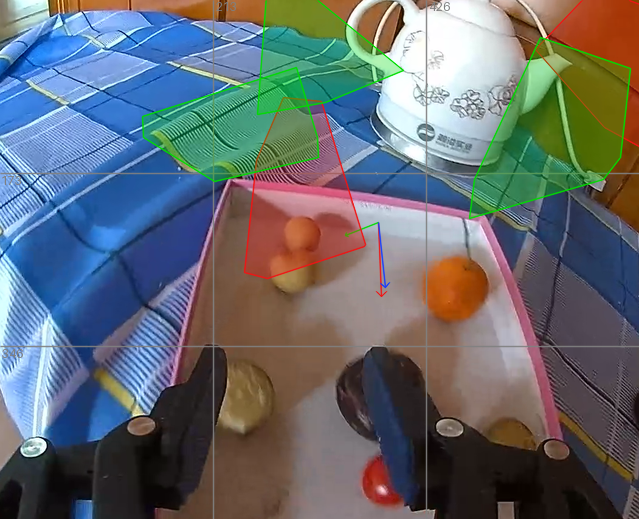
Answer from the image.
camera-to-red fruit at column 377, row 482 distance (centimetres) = 13
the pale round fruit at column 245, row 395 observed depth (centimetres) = 15
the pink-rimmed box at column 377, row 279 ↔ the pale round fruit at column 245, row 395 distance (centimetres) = 12
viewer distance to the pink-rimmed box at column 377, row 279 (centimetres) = 24
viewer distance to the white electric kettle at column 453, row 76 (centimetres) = 29
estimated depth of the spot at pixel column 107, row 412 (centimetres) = 15
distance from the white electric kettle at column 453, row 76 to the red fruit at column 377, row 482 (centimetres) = 31
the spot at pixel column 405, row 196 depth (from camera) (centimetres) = 31
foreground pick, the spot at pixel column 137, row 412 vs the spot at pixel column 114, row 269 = spot at pixel column 137, row 412
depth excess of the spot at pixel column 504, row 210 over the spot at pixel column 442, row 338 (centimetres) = 10
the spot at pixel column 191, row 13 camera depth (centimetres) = 66
